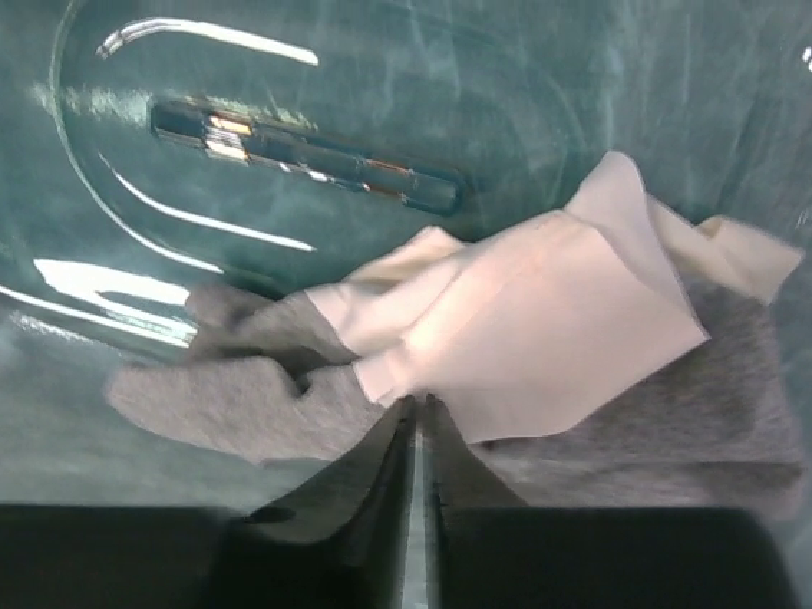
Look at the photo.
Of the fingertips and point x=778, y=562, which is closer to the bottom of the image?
Point x=778, y=562
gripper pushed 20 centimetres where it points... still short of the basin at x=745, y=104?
No
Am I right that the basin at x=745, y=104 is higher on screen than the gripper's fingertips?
Yes
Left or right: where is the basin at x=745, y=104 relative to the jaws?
Right
